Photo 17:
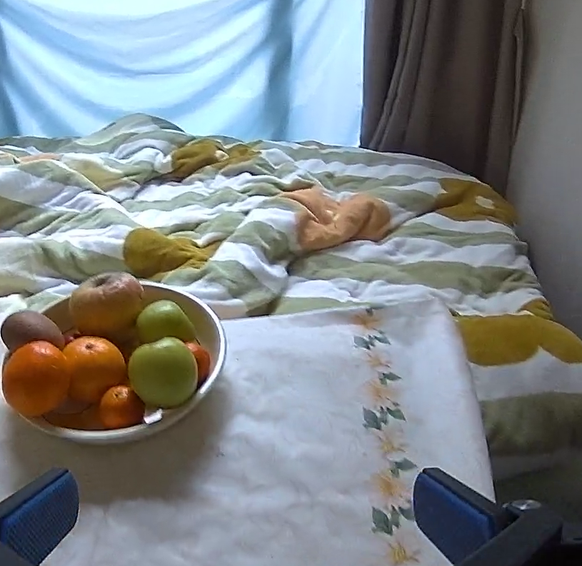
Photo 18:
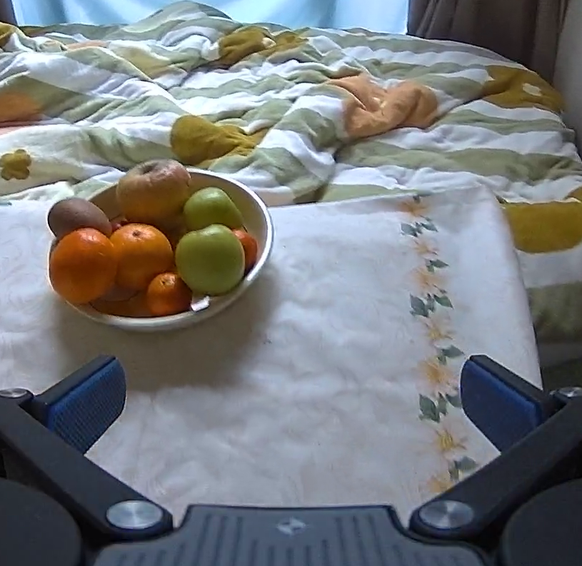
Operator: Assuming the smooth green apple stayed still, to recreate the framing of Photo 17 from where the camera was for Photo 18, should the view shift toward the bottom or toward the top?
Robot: toward the top
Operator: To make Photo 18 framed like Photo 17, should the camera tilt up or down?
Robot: up
